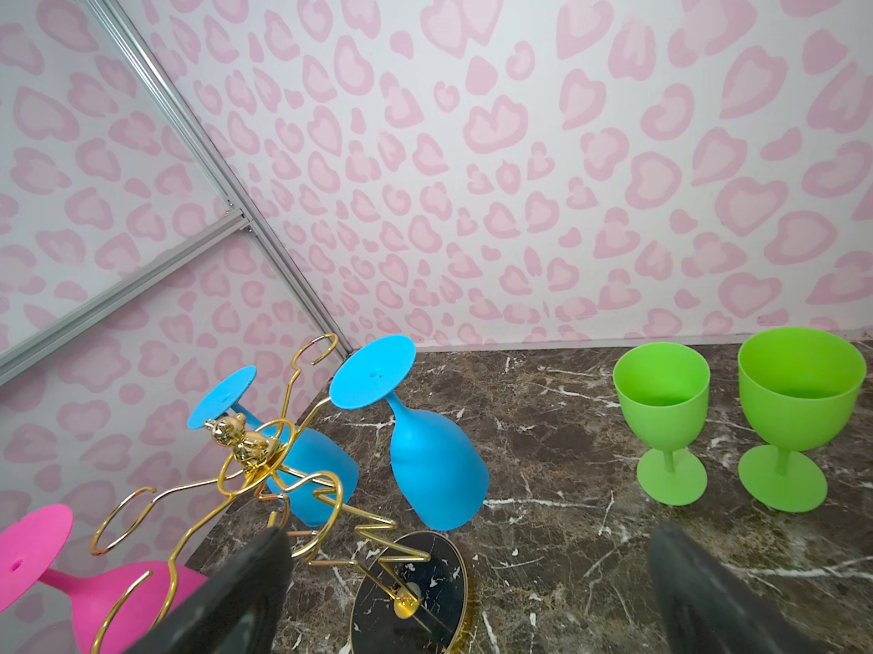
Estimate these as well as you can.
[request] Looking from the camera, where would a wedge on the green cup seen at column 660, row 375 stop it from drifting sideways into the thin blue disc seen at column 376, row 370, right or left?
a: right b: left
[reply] b
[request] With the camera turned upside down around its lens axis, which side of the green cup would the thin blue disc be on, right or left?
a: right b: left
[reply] a
